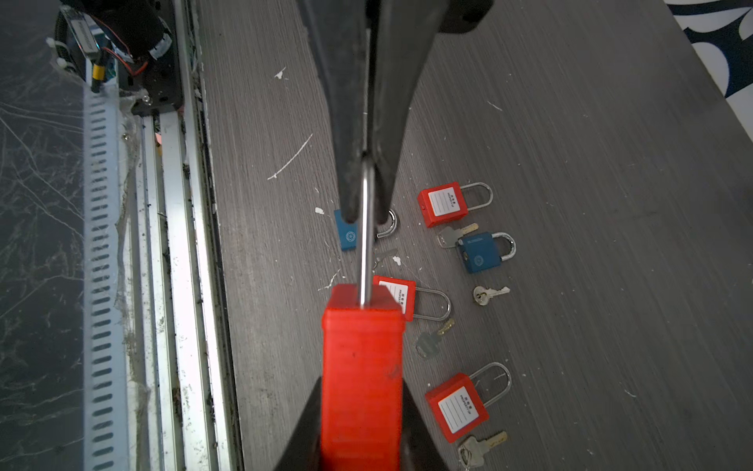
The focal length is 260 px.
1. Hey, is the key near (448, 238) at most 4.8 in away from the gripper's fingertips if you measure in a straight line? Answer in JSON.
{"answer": false}
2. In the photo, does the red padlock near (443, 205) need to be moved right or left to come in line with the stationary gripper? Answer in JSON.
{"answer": "left"}
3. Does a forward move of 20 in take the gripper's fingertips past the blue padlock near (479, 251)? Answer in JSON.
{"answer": true}
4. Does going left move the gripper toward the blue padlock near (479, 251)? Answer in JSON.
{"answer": false}
